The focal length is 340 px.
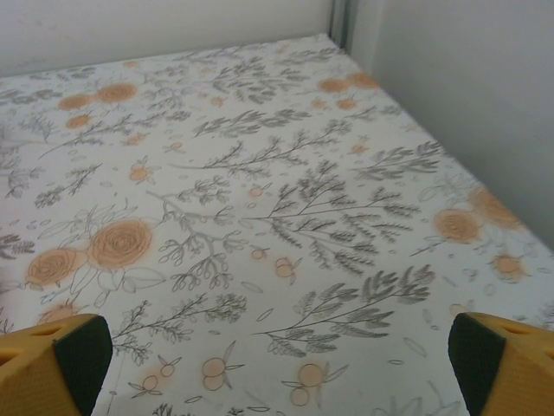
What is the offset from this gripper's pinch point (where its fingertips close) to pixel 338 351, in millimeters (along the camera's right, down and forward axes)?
(31, 39, 80)

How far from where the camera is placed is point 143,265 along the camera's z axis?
0.684 feet

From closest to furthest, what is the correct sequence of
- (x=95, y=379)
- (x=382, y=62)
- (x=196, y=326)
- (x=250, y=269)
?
(x=95, y=379)
(x=196, y=326)
(x=250, y=269)
(x=382, y=62)

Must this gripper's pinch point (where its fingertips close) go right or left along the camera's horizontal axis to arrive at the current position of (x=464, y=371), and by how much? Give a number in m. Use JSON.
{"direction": "right", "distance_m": 0.048}

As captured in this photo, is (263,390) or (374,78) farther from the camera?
(374,78)

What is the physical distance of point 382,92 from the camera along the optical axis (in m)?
0.350

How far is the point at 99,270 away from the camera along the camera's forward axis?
206 mm

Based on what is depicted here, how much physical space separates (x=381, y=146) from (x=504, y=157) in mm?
165

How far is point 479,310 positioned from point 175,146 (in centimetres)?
24.9

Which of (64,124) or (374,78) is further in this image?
(374,78)

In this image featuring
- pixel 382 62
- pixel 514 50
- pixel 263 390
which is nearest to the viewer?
pixel 263 390

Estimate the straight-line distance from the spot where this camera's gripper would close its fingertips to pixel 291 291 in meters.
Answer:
0.104

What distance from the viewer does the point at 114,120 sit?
1.037 ft

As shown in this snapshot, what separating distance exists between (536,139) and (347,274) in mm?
256

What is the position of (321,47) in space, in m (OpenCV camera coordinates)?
(0.054, -0.200, 0.424)

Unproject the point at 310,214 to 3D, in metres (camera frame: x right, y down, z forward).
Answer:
(0.022, 0.005, 0.236)

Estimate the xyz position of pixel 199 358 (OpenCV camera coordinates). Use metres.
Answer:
(-0.040, 0.076, 0.171)

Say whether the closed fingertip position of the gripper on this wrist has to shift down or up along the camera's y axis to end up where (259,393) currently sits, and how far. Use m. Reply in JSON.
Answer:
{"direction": "down", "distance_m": 0.054}

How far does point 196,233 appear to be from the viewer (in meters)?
0.225

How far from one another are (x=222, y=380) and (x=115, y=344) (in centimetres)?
6.0

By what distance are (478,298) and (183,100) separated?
29.9cm

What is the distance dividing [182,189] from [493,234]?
21.8cm

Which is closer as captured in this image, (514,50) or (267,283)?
(267,283)

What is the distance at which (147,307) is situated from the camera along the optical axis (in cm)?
19.0

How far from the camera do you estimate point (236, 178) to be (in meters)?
0.262

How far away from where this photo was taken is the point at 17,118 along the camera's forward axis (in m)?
0.319

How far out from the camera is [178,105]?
0.334 meters
